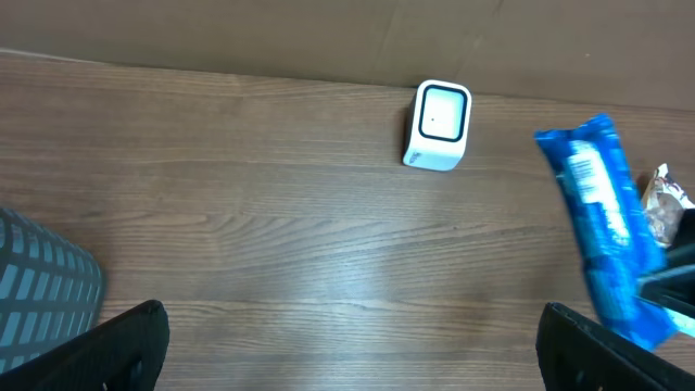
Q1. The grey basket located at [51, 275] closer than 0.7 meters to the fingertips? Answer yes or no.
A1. yes

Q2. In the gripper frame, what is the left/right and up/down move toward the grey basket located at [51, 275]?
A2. left 0.285 meters; down 0.142 meters

